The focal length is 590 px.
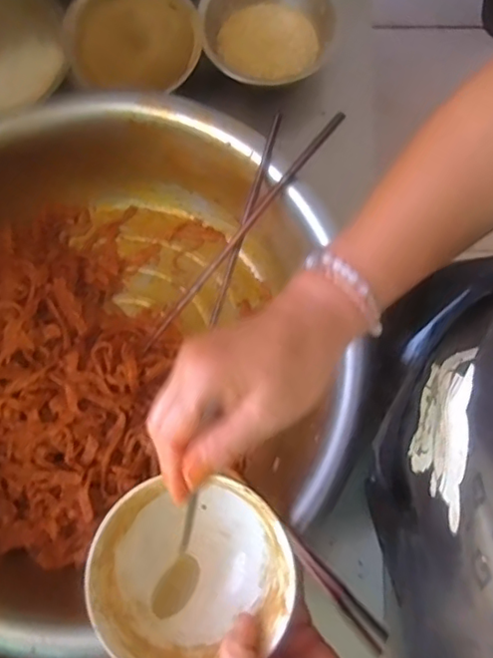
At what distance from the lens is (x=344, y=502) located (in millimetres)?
775

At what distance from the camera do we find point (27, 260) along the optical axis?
28.24 inches

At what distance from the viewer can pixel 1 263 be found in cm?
71.3

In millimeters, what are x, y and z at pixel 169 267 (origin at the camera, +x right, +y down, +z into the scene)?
(-103, -85, 785)

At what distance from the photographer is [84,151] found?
0.704 metres

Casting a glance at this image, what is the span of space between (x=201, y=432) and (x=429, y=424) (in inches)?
6.17

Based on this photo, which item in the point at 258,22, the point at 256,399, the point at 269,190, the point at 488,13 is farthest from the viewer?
the point at 488,13

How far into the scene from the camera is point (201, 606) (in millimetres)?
437

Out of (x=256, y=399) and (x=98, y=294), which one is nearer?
(x=256, y=399)

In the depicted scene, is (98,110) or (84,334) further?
(84,334)

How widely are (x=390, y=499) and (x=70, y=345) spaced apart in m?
0.430

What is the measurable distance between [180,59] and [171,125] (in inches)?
7.71

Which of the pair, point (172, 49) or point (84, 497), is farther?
point (172, 49)

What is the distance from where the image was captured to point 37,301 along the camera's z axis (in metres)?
0.705

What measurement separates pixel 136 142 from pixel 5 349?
0.285m

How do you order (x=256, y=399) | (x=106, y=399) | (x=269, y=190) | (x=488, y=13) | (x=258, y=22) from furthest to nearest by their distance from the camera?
(x=488, y=13) > (x=258, y=22) > (x=106, y=399) > (x=269, y=190) > (x=256, y=399)

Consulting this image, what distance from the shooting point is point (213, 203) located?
2.532 feet

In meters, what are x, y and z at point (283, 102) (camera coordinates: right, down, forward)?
(0.057, -0.356, 0.880)

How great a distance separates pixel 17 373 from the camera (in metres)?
0.693

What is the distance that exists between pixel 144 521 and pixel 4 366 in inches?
12.70

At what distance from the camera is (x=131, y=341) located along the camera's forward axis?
0.764 meters

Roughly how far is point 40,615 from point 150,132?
1.664 ft

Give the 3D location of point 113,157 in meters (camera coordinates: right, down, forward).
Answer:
(-0.168, -0.217, 0.715)
